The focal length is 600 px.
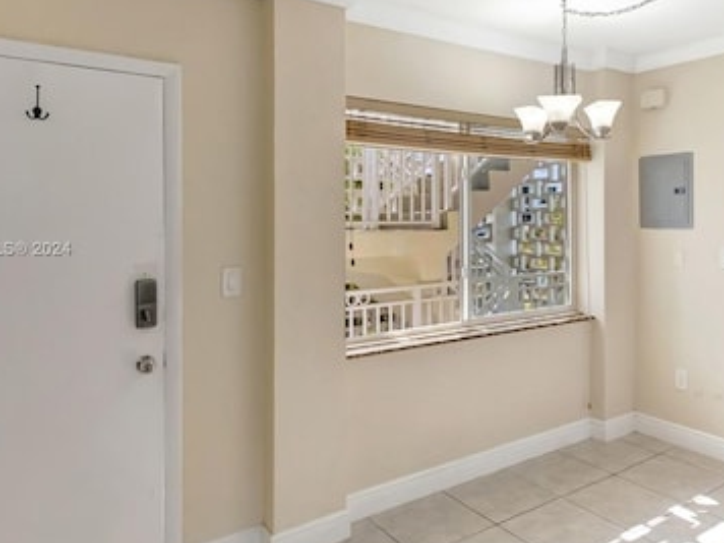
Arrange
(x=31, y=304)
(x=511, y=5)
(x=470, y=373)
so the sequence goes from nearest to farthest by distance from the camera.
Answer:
(x=31, y=304)
(x=511, y=5)
(x=470, y=373)

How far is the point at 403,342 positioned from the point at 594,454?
1476 mm

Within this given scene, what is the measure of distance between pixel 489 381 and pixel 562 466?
2.23 ft

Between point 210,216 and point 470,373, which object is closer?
point 210,216

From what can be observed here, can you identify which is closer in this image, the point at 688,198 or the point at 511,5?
the point at 511,5

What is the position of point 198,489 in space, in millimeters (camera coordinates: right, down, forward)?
(-640, 881, 2628)

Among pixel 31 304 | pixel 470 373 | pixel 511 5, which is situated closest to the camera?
pixel 31 304

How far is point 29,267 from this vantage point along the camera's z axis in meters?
2.30

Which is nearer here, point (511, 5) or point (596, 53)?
point (511, 5)

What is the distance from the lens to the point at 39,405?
2.34 metres

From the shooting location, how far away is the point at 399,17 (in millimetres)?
2998

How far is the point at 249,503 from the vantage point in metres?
2.74

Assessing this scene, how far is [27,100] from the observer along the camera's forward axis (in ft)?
7.43

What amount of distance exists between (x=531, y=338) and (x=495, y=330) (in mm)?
297

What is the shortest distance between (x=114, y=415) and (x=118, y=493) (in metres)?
0.29

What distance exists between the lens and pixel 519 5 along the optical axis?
9.27ft

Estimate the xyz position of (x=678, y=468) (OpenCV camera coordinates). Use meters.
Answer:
(1.84, 1.15, 3.27)

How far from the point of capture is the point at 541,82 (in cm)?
351

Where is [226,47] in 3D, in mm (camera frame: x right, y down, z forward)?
(-538, -928, 2575)

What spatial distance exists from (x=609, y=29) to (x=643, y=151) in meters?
0.91

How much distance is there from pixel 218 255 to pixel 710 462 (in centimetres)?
299

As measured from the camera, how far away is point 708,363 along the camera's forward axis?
133 inches

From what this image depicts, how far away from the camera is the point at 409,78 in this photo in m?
3.08
